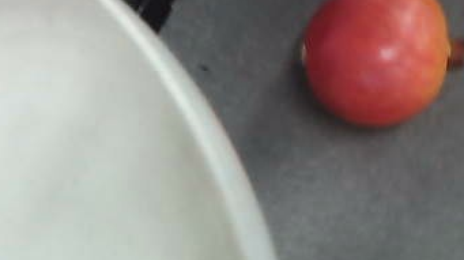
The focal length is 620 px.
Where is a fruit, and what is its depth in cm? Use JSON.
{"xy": [380, 52], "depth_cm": 31.6}
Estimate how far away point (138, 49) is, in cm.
13.2
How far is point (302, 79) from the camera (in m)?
0.391
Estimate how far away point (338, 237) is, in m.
0.365
